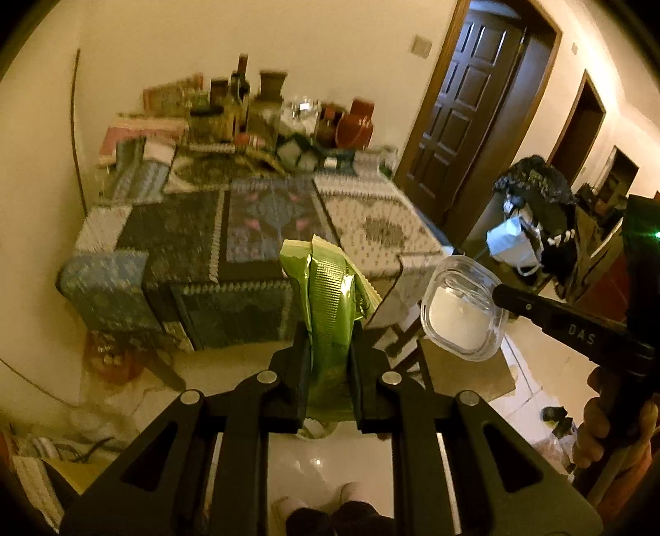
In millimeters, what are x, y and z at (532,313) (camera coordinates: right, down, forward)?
(124, 29, 117)

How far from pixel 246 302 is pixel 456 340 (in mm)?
311

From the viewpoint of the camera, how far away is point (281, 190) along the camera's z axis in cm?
52.2

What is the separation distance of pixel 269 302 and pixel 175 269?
0.159 m

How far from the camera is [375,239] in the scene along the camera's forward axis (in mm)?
472

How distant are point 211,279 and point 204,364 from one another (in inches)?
29.09

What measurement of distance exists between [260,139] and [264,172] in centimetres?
10.9

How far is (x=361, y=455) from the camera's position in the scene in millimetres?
767

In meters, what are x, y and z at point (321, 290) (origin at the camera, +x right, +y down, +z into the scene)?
(-0.004, 0.010, 0.103)

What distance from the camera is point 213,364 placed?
2.903 feet

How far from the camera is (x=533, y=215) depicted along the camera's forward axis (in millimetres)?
1151

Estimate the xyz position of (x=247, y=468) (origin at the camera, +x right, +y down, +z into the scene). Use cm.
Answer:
(-2.0, 4.8, 4.3)

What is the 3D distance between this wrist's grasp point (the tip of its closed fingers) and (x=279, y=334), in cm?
38.6

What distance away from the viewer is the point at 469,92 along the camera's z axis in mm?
1312

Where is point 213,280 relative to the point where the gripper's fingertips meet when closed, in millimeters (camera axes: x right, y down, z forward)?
(-166, -13, 203)

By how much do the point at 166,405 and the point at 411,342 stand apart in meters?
1.129

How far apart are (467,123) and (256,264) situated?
1.859 metres

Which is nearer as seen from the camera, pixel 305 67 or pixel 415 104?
pixel 305 67

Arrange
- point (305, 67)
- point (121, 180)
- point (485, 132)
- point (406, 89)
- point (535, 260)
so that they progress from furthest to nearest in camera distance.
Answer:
1. point (485, 132)
2. point (535, 260)
3. point (406, 89)
4. point (305, 67)
5. point (121, 180)

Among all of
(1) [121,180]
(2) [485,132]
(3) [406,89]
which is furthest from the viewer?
(2) [485,132]

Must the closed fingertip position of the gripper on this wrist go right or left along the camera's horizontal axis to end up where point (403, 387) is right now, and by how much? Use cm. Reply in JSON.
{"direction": "right", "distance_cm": 2.4}

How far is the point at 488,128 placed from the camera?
51.71 inches

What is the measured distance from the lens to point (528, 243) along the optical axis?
1074mm

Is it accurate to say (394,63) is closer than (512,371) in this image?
Yes

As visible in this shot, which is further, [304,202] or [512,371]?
[512,371]

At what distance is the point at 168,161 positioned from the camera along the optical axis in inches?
18.79

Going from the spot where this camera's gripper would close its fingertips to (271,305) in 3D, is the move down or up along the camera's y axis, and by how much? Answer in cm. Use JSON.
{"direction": "down", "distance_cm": 3.0}
